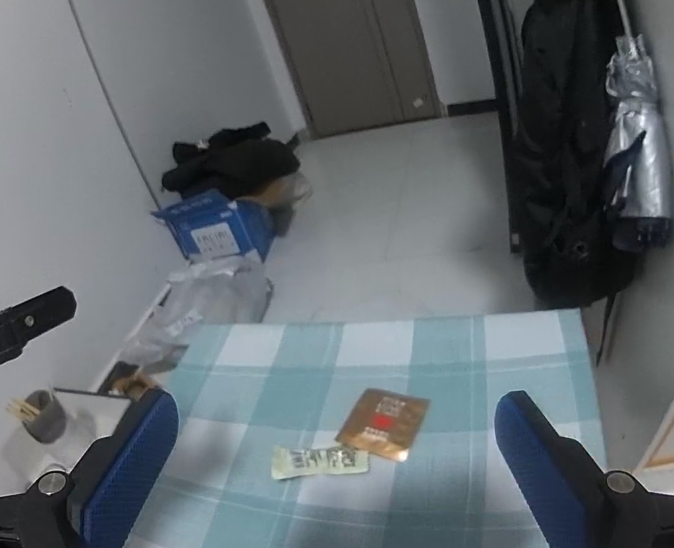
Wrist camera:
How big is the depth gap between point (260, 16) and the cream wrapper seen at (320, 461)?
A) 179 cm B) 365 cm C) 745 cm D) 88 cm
A
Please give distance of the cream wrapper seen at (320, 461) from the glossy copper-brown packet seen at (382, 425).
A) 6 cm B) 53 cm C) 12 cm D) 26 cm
A
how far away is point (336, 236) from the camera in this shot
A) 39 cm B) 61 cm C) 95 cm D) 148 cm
D
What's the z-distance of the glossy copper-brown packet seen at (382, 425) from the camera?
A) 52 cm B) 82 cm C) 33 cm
C
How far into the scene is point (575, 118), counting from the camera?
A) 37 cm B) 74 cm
A
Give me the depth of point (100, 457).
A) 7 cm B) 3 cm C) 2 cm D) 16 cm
A
